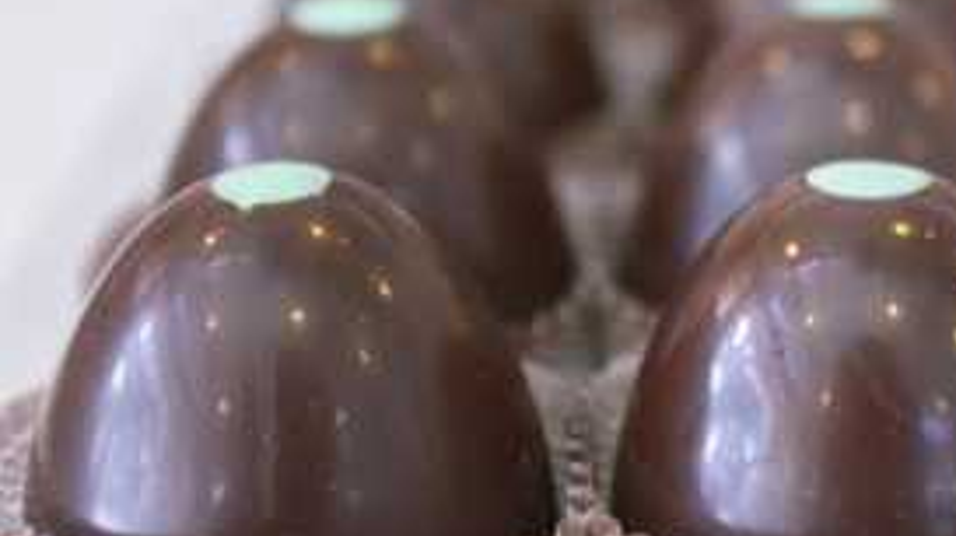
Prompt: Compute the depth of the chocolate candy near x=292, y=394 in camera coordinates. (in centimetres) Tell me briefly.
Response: That's 30.1 cm.

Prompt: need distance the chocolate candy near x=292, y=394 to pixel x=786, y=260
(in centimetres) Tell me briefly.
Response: 3.1 cm

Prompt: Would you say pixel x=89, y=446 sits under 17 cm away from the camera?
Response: Nope.

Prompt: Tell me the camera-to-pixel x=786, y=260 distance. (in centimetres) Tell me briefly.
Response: I'd estimate 30.6 cm.

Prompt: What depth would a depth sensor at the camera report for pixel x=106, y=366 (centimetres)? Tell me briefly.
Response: Depth: 30.4 cm.

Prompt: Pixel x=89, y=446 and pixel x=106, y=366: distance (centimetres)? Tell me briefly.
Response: Somewhere around 0.5 cm.

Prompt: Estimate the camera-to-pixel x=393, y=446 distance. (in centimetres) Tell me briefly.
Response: Looks like 30.3 cm.

